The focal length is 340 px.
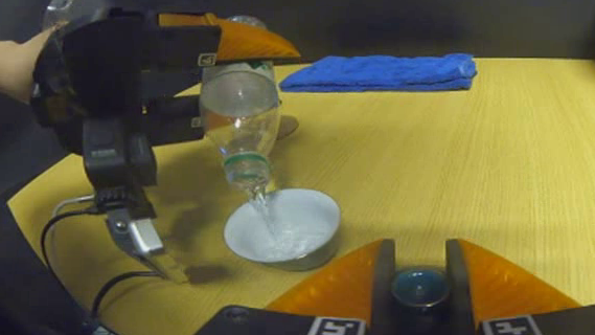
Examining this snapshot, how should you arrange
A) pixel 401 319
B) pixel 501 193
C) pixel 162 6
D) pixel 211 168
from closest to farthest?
pixel 401 319 < pixel 501 193 < pixel 211 168 < pixel 162 6

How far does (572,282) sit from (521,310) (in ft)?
0.520

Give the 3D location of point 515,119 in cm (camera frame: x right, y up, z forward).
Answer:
(28.7, 6.8, 37.0)

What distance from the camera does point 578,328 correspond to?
0.168ft

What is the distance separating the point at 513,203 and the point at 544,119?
0.640 ft

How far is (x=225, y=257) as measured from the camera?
0.998 feet

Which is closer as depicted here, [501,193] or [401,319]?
[401,319]

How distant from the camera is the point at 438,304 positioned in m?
0.097

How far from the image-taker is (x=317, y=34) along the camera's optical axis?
2.281 feet

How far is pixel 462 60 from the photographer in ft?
1.806

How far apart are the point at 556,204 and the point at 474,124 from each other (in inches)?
7.66

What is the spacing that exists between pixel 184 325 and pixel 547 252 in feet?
0.972

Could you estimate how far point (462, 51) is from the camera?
0.586m

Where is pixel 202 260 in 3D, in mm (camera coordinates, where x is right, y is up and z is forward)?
(-99, -101, 309)

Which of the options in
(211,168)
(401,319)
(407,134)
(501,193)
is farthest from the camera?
(211,168)

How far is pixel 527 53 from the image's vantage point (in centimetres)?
52.1

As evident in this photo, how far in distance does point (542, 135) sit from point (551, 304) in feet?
1.146

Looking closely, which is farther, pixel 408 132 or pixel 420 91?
pixel 420 91

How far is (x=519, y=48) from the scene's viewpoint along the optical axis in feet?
1.715

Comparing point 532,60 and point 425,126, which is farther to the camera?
point 532,60

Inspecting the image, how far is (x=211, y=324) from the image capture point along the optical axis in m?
0.081

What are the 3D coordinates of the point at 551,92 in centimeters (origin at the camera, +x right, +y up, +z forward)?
(39.3, 12.9, 39.8)

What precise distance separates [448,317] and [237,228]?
202 mm
